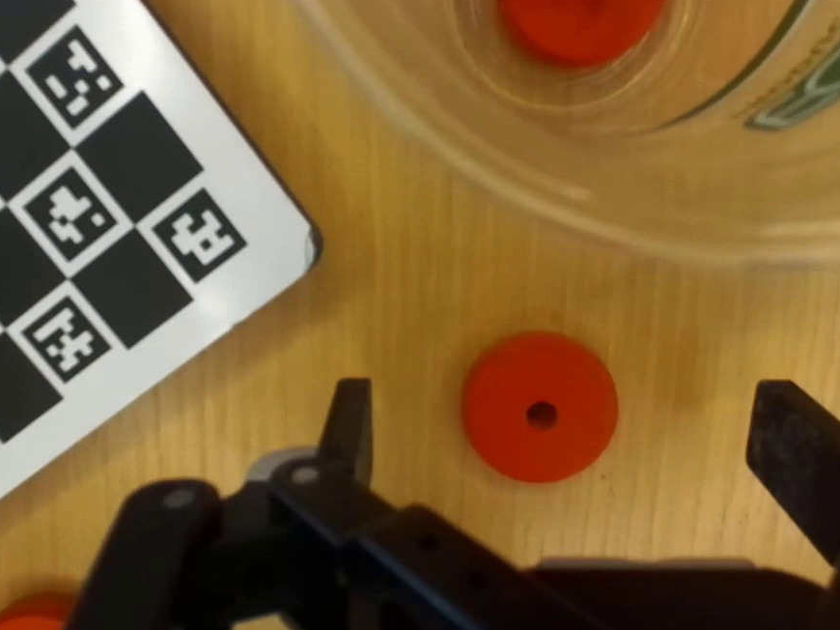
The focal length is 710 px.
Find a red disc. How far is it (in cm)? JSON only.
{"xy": [541, 390], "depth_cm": 16.7}
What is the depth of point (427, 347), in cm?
17.4
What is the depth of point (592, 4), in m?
0.149
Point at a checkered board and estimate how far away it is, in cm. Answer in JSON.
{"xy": [35, 163], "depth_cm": 14.9}
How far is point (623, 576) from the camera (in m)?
0.094
